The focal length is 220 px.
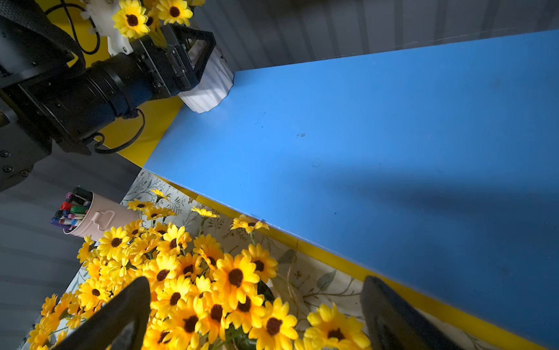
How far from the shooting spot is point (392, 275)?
0.490 ft

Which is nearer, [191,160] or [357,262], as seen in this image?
[357,262]

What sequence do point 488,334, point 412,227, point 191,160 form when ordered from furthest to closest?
point 191,160 → point 488,334 → point 412,227

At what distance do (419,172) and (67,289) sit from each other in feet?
2.551

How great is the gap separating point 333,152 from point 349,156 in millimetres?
16

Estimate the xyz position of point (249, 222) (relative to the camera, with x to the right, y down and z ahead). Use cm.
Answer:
(-3.1, 4.3, 21.7)

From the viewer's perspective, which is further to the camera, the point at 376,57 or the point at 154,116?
the point at 154,116

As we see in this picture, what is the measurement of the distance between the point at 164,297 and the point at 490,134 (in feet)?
0.940

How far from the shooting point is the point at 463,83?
0.608 feet

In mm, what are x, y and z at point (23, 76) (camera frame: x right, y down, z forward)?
(-223, -79, 165)

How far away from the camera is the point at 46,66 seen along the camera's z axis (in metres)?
0.172

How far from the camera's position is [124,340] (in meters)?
0.068

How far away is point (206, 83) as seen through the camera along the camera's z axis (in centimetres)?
30.9

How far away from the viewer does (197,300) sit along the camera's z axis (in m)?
0.163

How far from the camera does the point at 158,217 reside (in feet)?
1.113

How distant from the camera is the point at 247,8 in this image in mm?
461

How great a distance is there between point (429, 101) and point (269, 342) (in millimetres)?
221

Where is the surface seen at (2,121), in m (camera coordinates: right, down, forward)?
(-0.237, -0.043, 0.162)

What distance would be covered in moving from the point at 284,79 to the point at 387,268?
0.232 metres

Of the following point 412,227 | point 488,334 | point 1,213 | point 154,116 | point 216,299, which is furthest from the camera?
point 1,213

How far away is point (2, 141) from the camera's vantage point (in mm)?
165

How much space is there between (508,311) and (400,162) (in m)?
0.093
